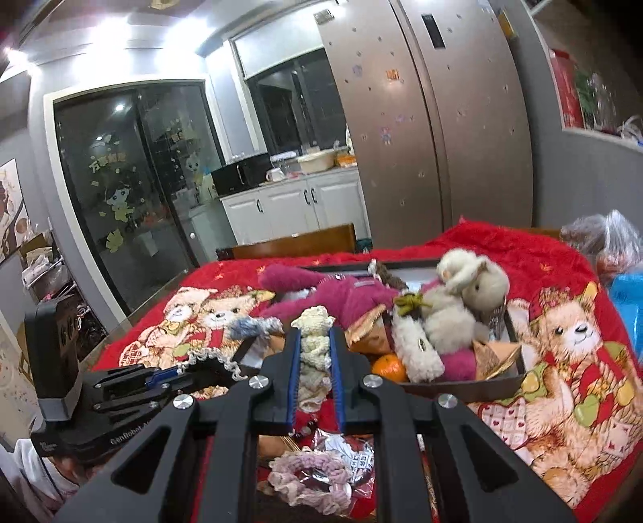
Along the camera's viewing axis, the white plush at 459,307 is 8.1 in out.
Of point 339,379 and the tray at 462,386, the shallower in depth is point 339,379.
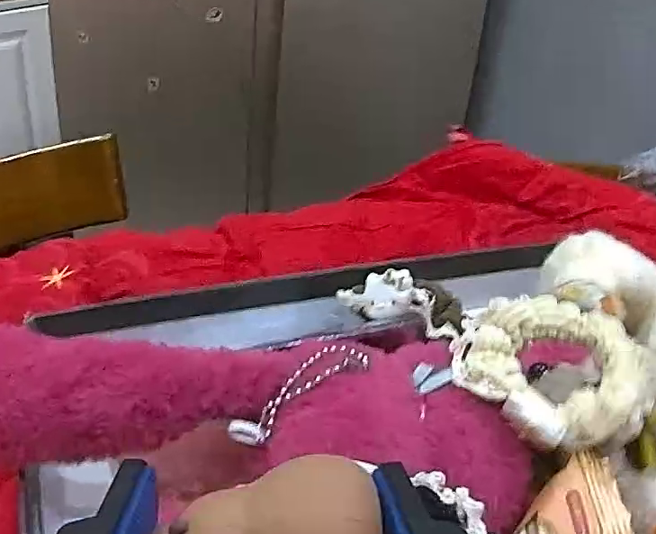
Along the camera's viewing axis, the magenta plush at 110,393 is 5.6 in out.
Of the grey tray at 272,297 and point 557,370, the shallower in depth is point 557,370.
